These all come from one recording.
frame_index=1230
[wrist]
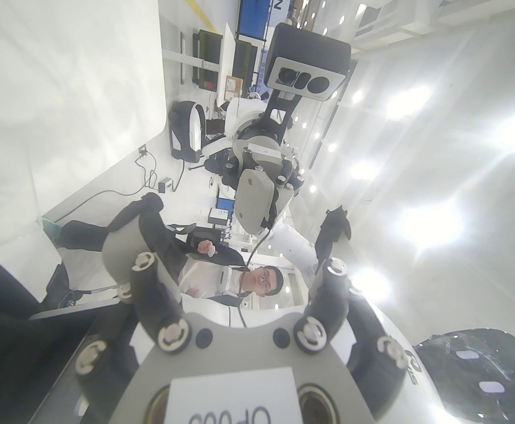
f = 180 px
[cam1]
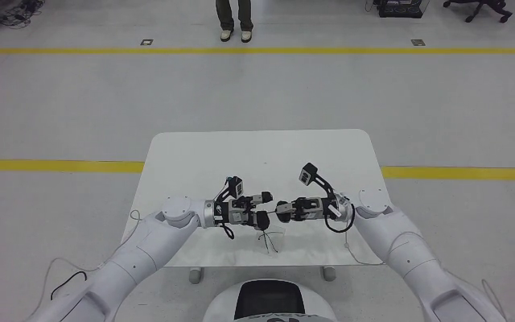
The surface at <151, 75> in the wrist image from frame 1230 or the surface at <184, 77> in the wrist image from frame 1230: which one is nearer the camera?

The surface at <151, 75> in the wrist image from frame 1230.

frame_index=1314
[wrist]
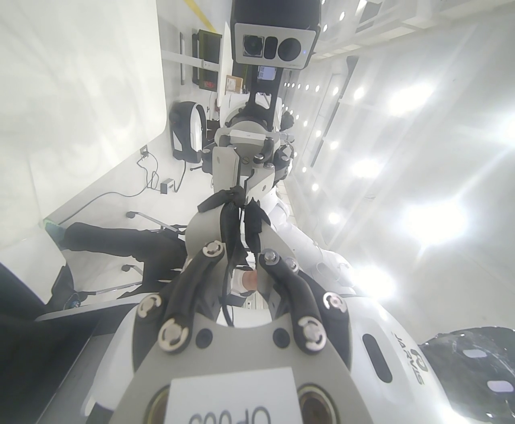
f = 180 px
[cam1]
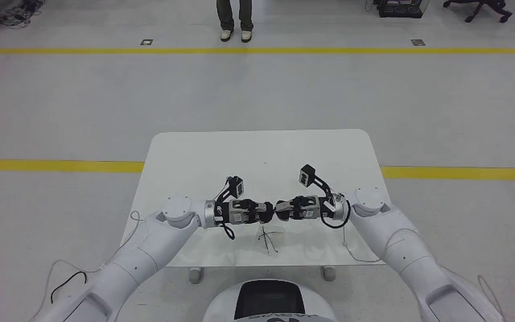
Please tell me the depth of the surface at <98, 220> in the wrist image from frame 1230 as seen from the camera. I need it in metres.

Approx. 1.24 m.

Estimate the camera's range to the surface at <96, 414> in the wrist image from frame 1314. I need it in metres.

Approx. 0.25 m.

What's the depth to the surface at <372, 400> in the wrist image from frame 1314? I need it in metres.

Approx. 0.28 m.

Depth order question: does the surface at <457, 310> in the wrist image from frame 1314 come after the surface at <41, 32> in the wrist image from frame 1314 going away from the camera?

Yes.

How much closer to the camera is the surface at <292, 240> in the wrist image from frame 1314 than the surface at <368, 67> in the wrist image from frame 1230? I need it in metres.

3.96 m.

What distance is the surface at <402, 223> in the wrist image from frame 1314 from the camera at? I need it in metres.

Approx. 3.58 m.

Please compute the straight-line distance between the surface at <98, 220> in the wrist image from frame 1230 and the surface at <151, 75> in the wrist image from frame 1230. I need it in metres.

Approx. 1.23 m.

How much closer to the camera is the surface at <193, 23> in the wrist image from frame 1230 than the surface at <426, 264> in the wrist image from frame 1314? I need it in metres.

1.03 m.

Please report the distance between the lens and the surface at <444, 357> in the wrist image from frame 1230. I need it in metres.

Approx. 0.41 m.

